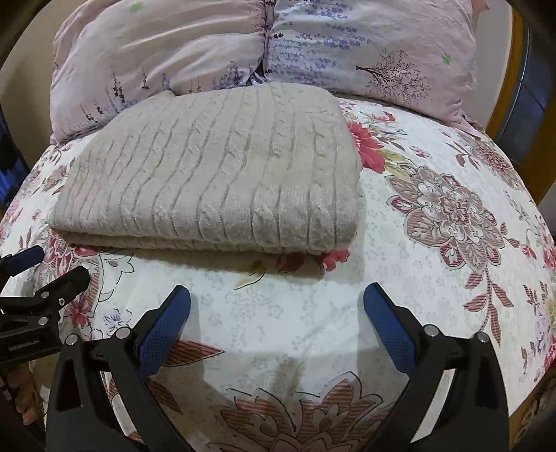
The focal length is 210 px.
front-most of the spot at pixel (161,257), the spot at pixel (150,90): The spot at pixel (161,257)
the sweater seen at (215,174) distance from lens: 11 cm
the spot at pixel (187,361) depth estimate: 9 cm
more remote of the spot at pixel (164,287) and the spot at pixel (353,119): The spot at pixel (353,119)
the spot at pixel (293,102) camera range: 15 cm
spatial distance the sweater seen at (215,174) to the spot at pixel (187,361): 10 cm
